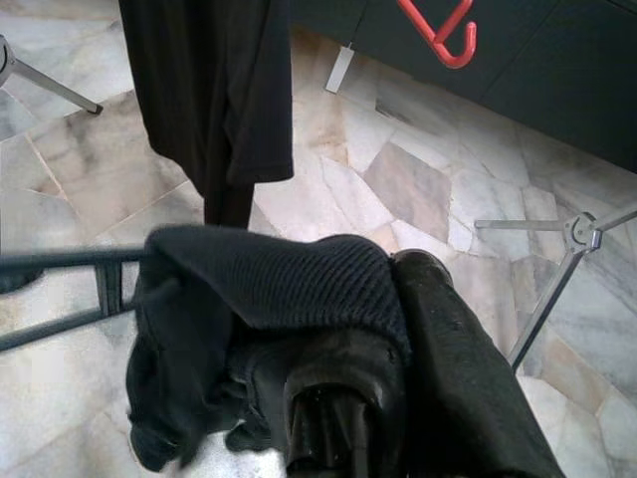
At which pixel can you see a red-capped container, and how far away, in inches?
Not in the image.
How much distance separates the camera from the surface at column 568, row 372? In inches, please.
39.7
dist the surface at column 41, row 138 to the surface at column 400, row 186? In inches, please.
35.5
